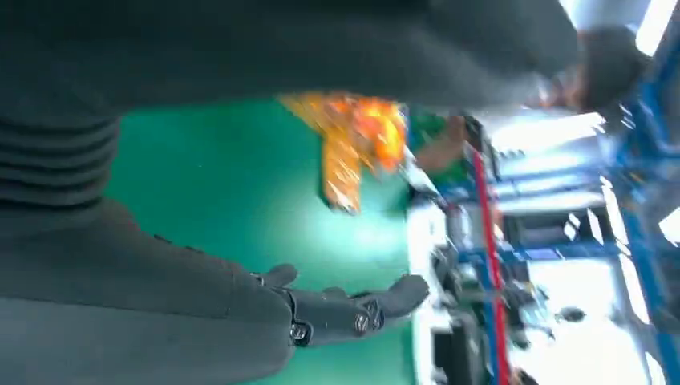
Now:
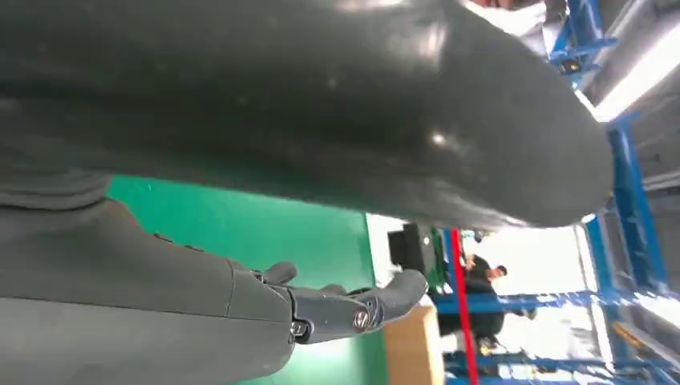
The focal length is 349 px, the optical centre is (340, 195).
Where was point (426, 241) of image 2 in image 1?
[473, 345]
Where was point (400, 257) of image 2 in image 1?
[444, 362]
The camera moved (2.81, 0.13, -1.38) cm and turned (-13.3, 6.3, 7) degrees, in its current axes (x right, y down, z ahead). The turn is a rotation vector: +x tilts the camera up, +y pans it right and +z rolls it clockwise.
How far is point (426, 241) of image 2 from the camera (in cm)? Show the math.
Match in image 1: (473, 345)
Lens distortion: small
Without the rotation = (473, 345) rotated by (13.3, -6.3, -7) degrees = (435, 240)
Parallax in x = 435 − 426 = 9 px, too small to triangulate
Depth by eye ≈ 110.5 cm
